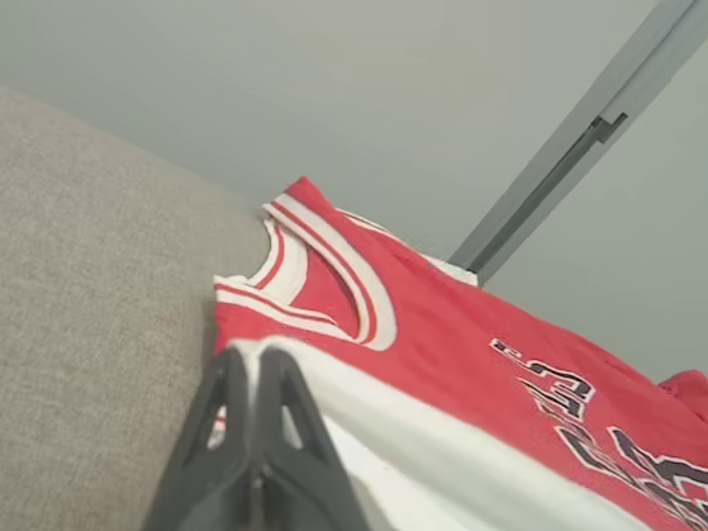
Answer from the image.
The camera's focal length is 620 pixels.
1. Which sits further from the lens, the spot at pixel 179,347 or the spot at pixel 132,224?
the spot at pixel 132,224
2. Distance of the spot at pixel 237,293 from the lens? Roughly is fine.
about 26 centimetres
3. Length of the straight line joining the spot at pixel 452,255 and the spot at pixel 132,224? Roughly is fine.
about 53 centimetres
4. Which one is more distant from the lens: the spot at pixel 436,95 or the spot at pixel 452,255?
the spot at pixel 452,255
